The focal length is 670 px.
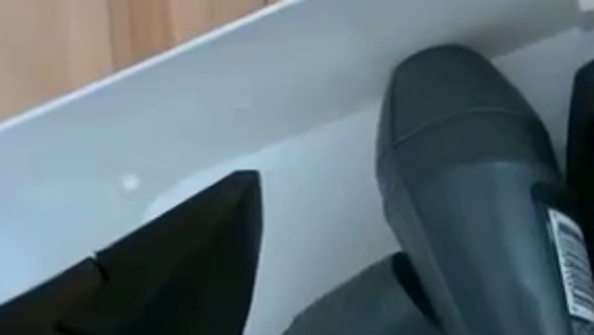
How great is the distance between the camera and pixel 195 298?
3.21 inches

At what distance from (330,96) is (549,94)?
0.203ft

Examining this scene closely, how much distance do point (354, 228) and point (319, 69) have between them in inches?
2.30

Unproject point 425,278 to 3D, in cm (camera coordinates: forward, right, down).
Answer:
(14.1, 2.7, 2.3)

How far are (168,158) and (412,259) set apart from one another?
0.290ft

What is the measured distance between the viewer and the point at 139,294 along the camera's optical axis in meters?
0.070

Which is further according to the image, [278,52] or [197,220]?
[278,52]

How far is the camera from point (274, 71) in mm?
163

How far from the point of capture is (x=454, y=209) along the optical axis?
5.34 inches

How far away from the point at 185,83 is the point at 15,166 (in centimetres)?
4.9

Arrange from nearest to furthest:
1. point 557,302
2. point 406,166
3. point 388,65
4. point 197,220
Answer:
point 197,220 < point 557,302 < point 406,166 < point 388,65

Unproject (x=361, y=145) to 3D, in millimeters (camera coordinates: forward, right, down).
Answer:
(206, 20, -7)

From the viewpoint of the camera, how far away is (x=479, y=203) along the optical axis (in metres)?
0.134

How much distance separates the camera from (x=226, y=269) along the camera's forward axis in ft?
0.299

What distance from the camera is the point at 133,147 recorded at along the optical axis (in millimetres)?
190

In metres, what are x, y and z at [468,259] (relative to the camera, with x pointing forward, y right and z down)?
(0.131, 0.034, 0.018)

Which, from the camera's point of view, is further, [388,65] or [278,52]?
[388,65]

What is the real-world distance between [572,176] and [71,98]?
0.118 m

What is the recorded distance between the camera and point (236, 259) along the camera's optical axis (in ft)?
0.313

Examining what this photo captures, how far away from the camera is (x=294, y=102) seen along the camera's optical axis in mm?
187

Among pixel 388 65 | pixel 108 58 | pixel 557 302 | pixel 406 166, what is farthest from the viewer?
pixel 108 58

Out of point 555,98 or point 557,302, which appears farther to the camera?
point 555,98

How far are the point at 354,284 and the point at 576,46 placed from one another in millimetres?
89
